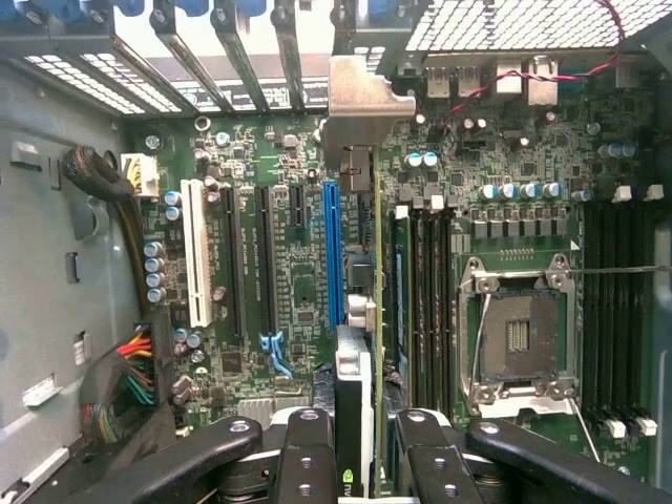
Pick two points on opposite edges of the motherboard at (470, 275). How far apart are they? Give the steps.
Real size ≈ 31.6 cm
Edge pixels: (146, 267), (650, 280)
Apparent size = √((650 − 146)² + (280 − 267)²) = 504 px
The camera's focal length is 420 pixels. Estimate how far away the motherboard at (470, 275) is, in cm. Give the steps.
Distance from the camera = focal length × real size / apparent size = 420 × 31.6 / 504 = 26.3 cm
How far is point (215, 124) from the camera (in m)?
0.247
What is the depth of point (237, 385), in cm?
26.0
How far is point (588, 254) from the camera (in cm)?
26.1
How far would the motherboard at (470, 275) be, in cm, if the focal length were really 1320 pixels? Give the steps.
Distance from the camera = focal length × real size / apparent size = 1320 × 31.6 / 504 = 82.8 cm
